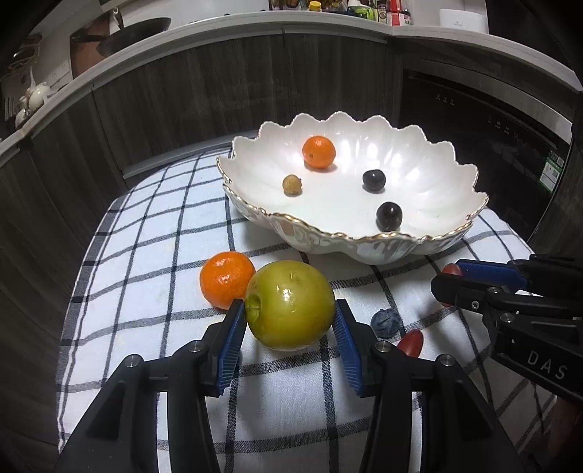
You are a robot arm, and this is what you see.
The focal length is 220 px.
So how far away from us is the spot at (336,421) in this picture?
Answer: 10.4 centimeters
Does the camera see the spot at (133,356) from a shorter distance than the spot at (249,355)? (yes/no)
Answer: yes
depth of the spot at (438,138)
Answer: 51.0 centimeters
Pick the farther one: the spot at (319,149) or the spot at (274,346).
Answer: the spot at (319,149)
